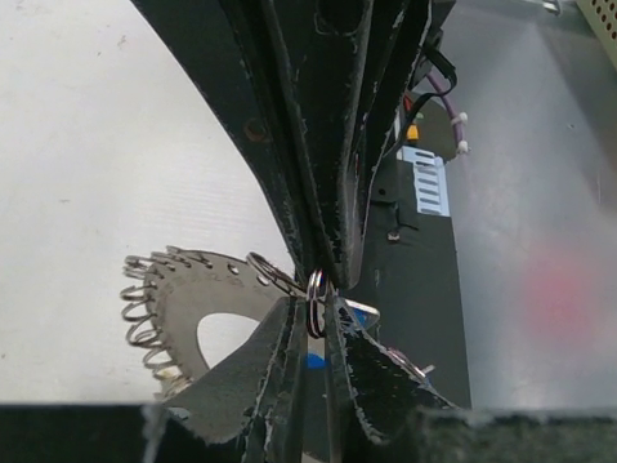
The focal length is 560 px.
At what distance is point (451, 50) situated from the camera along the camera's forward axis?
0.593 m

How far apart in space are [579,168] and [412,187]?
0.189m

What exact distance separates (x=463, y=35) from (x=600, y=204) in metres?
0.237

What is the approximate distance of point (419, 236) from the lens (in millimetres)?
445

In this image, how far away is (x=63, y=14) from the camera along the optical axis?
490 mm

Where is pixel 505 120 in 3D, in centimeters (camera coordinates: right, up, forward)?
(19.6, 11.0, 55.1)

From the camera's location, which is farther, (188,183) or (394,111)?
(188,183)

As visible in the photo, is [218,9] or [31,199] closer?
[218,9]

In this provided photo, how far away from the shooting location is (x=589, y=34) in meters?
0.669

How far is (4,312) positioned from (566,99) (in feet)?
1.826

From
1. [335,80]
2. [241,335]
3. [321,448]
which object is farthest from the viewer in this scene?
[241,335]

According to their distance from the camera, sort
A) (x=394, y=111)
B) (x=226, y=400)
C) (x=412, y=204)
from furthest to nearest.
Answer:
(x=412, y=204) > (x=394, y=111) > (x=226, y=400)

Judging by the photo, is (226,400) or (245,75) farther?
(245,75)

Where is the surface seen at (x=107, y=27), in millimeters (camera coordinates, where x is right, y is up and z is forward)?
(-175, 177, 492)

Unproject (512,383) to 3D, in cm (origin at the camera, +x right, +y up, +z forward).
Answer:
(14.6, -10.9, 39.4)

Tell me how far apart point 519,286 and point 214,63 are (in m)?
0.396

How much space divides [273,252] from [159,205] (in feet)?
0.292

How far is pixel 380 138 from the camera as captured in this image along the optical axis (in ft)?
0.478

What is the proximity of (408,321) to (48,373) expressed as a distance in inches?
9.32

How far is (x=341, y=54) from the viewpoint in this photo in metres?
0.099

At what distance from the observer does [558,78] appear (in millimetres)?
608

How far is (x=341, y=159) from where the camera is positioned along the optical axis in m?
0.117

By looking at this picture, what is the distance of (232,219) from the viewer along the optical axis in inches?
16.23
